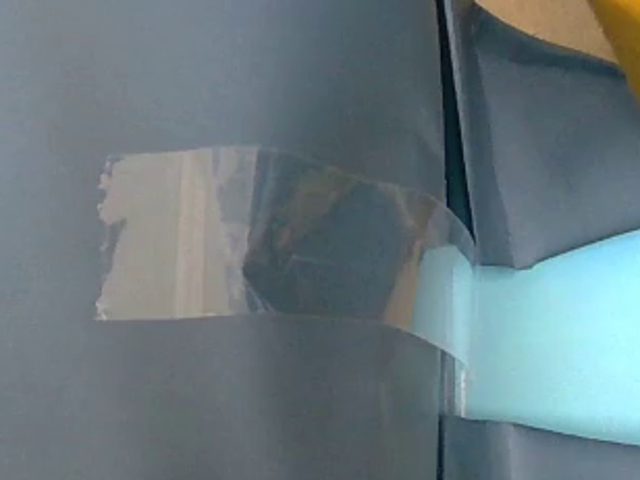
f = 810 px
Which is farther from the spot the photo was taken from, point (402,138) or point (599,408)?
point (599,408)

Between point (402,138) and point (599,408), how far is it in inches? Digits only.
2.5

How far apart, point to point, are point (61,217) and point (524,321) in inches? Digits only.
3.2

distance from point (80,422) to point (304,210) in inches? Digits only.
1.5

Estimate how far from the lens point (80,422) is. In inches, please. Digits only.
3.8

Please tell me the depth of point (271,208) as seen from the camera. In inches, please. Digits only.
3.8

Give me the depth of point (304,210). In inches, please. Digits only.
3.8

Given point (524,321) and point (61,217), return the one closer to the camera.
point (61,217)

